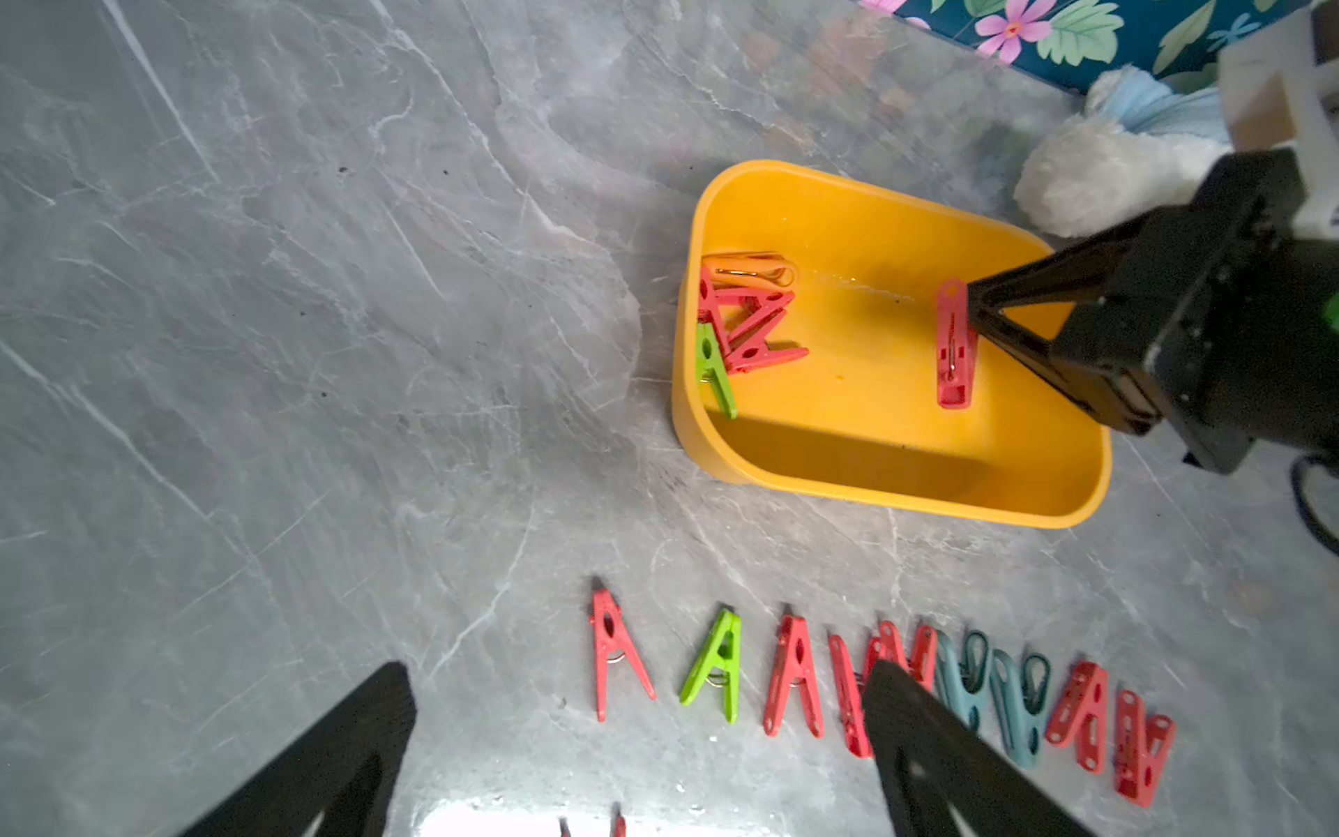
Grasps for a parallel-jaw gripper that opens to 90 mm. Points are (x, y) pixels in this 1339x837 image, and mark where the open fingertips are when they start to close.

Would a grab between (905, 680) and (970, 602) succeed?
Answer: Yes

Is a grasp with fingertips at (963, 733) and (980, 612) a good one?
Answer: Yes

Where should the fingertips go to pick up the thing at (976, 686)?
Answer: [[933, 598], [962, 741]]

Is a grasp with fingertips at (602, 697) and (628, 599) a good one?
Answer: No

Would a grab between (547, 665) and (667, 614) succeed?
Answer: Yes

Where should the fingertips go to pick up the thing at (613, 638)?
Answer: [[572, 658], [657, 635]]

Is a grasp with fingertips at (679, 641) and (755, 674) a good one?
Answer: Yes

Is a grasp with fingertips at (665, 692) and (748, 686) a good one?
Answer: Yes

